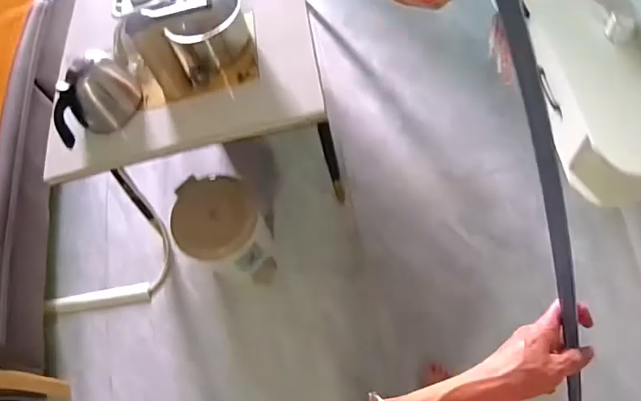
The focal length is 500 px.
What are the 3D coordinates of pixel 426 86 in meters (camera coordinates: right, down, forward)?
(0.326, -0.356, 1.491)

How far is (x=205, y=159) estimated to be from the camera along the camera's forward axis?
5.076ft

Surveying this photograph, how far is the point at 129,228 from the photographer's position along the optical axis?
1.493m

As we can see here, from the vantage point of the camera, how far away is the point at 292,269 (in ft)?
4.440

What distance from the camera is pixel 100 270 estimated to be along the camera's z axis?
1.441m

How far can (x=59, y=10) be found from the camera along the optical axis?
155.0 centimetres

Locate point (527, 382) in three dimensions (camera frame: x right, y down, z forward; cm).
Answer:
(16.4, 14.4, 35.1)

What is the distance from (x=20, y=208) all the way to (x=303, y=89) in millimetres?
911

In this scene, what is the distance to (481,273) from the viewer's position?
1259 millimetres

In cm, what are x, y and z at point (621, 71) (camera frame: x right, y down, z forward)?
(70.7, -31.0, 98.8)

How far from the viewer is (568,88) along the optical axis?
41.85 inches

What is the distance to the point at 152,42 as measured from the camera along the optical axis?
799mm

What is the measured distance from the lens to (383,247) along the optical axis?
1.347 m
